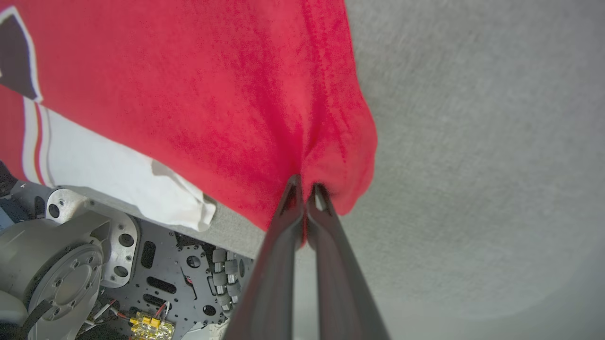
camera range to point (49, 244) (centimetres): 25.5
viewer distance to point (176, 269) (centimetres): 34.7
point (116, 326) camera range (centimetres): 37.9
point (116, 326) → point (58, 264) length (centimetres): 20.8
point (119, 262) z-depth (centimetres): 34.8
lens-to-point (58, 264) distance (centimetres): 25.3
point (97, 275) depth from viewpoint (centimetres): 32.3
point (85, 291) range from camera (centimetres): 30.7
